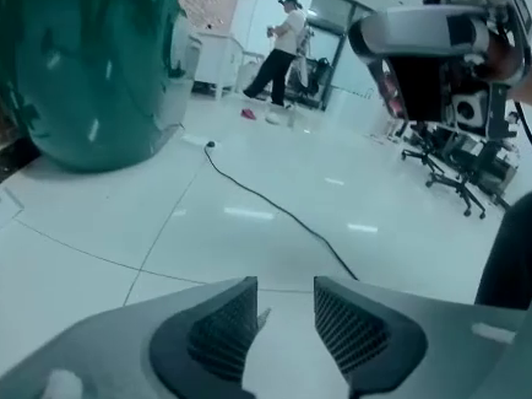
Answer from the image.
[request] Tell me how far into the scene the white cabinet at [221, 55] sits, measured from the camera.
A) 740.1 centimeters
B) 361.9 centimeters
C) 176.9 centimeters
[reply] C)
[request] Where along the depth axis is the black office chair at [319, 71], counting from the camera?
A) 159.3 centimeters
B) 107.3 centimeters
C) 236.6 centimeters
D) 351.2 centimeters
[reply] D)
